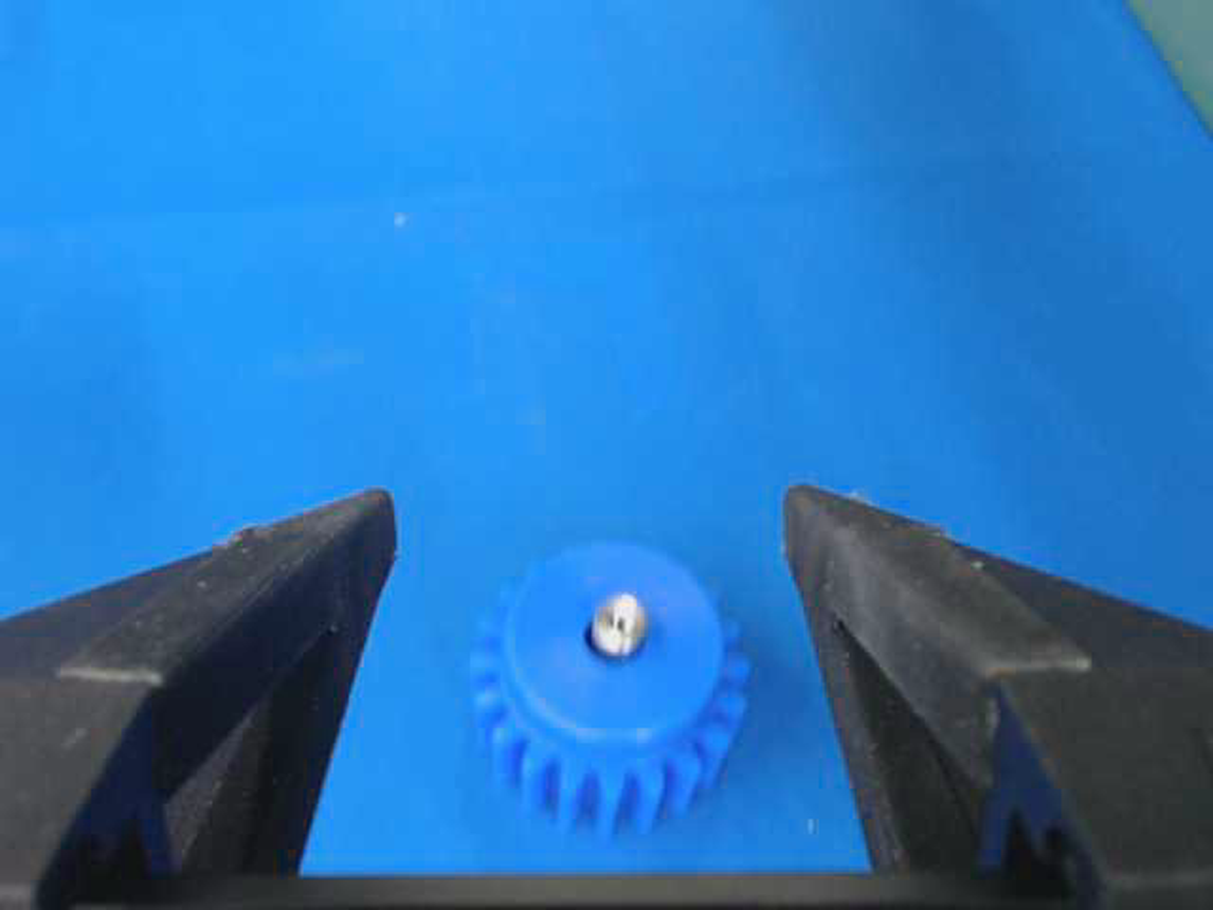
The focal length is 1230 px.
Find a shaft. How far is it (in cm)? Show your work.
Position in the image: (618, 626)
Opposite edges: (608, 659), (629, 594)
Apparent size = sqrt((629 - 608)^2 + (659 - 594)^2) = 68 px
Actual size ≈ 1.6 cm
Depth = focal length * actual size / apparent size = 1230 * 1.6 / 68 = 28.9 cm
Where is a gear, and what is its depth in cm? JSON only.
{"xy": [607, 706], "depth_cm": 26.2}
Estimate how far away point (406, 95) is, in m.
0.427
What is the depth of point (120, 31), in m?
0.436
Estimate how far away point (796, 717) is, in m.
0.310
